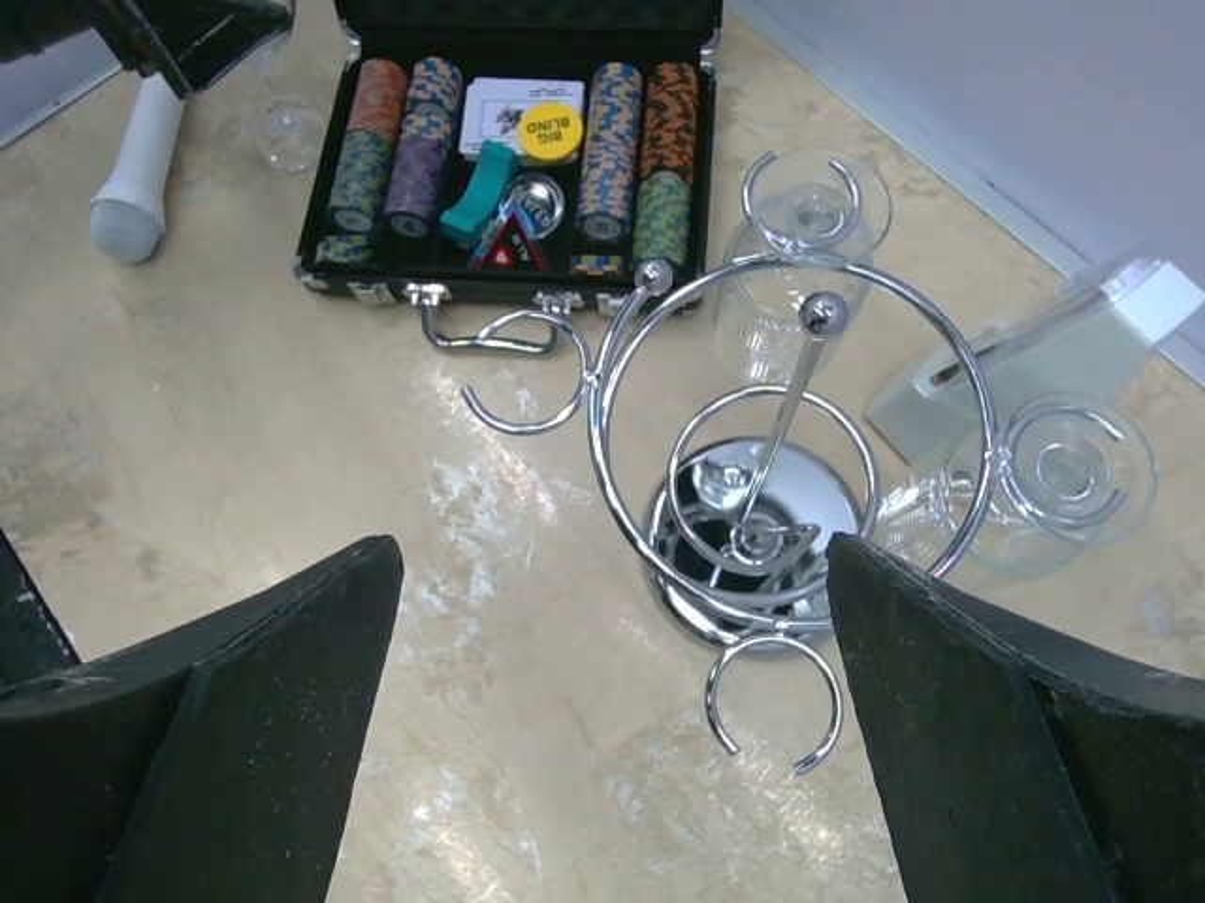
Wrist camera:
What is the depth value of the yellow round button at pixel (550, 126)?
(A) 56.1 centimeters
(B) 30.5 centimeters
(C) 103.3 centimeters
(A)
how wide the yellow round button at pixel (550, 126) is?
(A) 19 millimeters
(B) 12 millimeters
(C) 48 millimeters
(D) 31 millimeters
(C)
